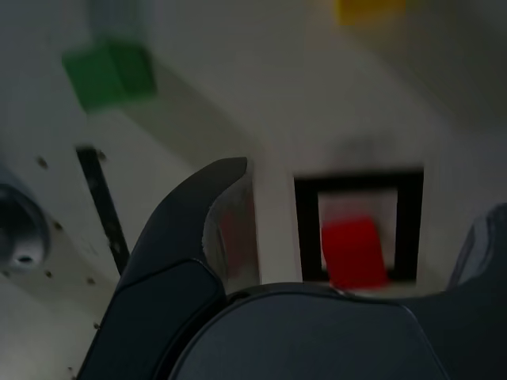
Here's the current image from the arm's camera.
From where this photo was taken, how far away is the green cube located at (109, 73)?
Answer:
~20.5 cm
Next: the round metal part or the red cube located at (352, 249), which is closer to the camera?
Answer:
The red cube
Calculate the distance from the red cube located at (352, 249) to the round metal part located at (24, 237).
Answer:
~31.3 cm
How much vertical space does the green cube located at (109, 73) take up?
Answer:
~4.1 cm
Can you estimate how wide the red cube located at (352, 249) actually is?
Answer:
~4.0 cm
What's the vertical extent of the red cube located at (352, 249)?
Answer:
~4.5 cm
